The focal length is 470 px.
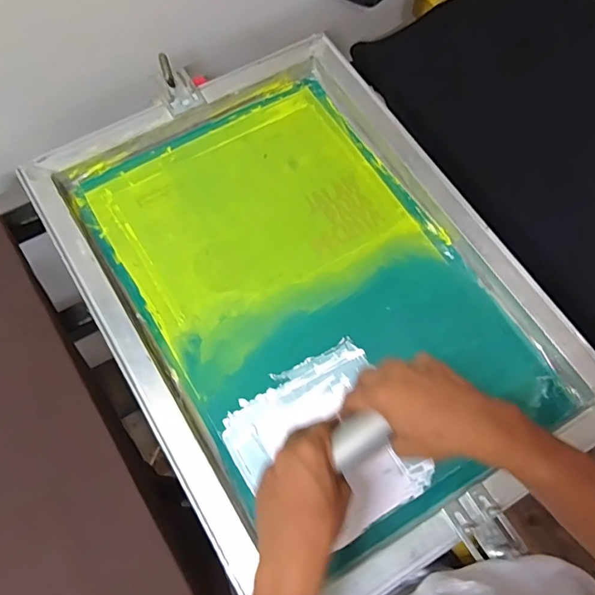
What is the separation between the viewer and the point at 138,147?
2.273 feet

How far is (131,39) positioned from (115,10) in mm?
39

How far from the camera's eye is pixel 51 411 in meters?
0.581

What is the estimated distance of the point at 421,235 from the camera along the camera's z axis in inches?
24.83

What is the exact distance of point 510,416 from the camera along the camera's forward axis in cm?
33.7

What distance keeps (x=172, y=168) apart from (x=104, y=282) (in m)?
0.193

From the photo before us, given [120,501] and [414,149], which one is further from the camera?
[414,149]

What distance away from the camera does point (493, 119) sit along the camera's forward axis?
635mm

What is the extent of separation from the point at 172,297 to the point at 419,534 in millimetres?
396

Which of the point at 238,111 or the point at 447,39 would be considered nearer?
the point at 447,39

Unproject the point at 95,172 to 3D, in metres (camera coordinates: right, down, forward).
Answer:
(-0.272, -0.158, 0.689)

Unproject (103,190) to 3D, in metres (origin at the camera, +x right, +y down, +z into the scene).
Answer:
(-0.257, -0.133, 0.674)

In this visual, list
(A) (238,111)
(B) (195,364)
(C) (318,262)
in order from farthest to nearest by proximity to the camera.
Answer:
(A) (238,111), (C) (318,262), (B) (195,364)

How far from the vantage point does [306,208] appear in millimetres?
650

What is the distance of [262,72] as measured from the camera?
0.749 m

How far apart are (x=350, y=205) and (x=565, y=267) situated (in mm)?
291

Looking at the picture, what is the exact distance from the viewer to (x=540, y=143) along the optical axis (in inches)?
23.76

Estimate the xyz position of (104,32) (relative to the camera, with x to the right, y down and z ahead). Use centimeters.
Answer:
(-28.2, -37.7, 78.9)

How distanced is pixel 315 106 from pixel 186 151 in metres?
0.199

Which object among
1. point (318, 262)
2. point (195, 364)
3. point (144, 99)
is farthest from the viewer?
point (144, 99)

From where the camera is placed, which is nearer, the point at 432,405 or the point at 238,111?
the point at 432,405

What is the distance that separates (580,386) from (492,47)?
0.416 meters

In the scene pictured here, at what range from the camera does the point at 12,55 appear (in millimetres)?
760
